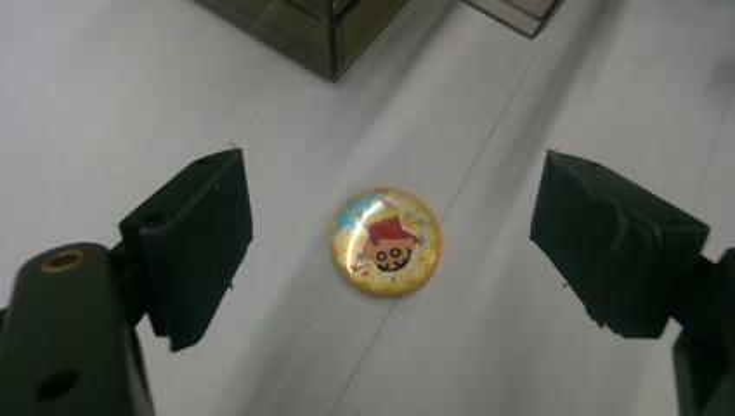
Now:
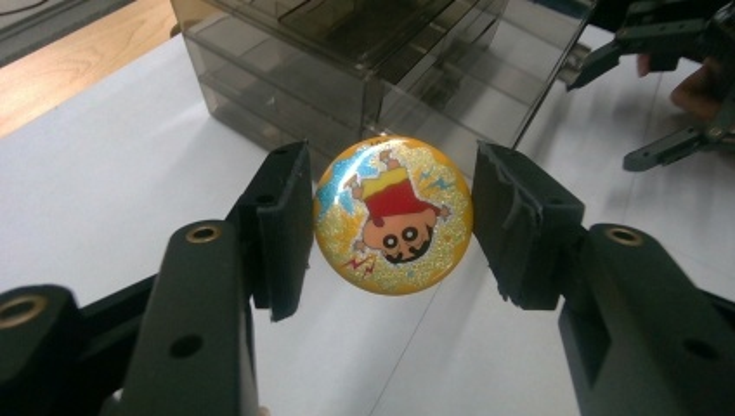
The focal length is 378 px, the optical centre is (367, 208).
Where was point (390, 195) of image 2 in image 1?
moved
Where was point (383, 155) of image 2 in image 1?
moved
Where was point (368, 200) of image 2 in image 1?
moved
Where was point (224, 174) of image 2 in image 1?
[151, 45]
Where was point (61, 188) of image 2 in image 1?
out of view
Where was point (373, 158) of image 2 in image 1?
moved
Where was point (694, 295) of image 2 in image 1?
on the gripper
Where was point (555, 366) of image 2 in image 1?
hidden
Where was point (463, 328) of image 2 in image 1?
[488, 252]
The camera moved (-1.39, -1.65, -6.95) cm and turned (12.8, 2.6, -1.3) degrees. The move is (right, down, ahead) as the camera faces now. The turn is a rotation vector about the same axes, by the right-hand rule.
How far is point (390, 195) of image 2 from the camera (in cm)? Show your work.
Same point in image 1: it moved, so can't triangulate
Estimated depth ≈ 9.4 cm
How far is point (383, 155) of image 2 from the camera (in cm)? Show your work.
Same point in image 1: it moved, so can't triangulate
Estimated depth ≈ 9.6 cm
